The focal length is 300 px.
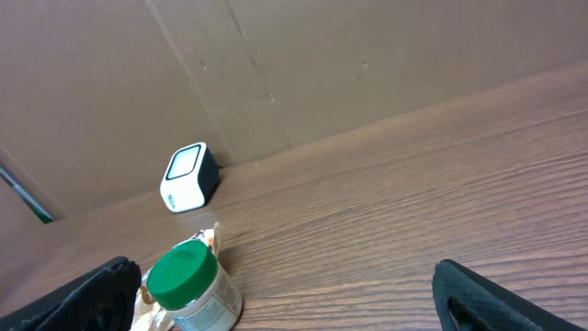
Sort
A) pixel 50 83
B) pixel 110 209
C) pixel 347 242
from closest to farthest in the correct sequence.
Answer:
pixel 347 242 < pixel 50 83 < pixel 110 209

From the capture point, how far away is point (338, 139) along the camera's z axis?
600 millimetres

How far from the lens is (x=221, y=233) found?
471 millimetres

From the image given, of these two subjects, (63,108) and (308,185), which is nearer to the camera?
(308,185)

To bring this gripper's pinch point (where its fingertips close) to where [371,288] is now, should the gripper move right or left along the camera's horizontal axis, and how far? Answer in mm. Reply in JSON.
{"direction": "right", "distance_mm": 77}

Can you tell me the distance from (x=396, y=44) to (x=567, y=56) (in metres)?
0.28

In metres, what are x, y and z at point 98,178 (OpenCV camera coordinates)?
(-0.515, 0.039, 0.791)

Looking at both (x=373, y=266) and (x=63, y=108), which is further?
(x=63, y=108)

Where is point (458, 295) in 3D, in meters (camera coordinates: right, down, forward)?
(0.047, 0.037, 0.082)

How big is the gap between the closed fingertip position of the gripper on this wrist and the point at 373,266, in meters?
0.24

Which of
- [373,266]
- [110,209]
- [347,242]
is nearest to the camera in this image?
[373,266]

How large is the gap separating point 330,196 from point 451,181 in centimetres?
16.2

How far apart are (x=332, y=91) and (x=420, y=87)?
0.540ft

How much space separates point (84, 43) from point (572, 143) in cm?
82.9

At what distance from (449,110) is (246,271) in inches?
17.01

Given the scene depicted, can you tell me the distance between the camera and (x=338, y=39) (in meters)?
0.54

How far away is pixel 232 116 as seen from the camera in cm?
64.3

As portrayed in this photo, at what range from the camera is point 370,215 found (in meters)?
0.37

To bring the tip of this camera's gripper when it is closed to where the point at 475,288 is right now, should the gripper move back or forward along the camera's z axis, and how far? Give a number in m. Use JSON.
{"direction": "back", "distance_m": 0.019}

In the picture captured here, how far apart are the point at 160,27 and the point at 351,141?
427mm

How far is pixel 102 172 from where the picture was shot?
2.552ft

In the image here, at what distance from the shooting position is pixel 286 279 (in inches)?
13.22

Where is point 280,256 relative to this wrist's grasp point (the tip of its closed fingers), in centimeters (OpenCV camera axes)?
(-1.3, 8.1, 27.7)

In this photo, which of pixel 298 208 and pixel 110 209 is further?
pixel 110 209

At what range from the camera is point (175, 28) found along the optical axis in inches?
22.33

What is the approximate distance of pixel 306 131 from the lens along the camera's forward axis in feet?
2.08

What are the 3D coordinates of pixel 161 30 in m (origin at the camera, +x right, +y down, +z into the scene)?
(-0.252, -0.258, 0.573)
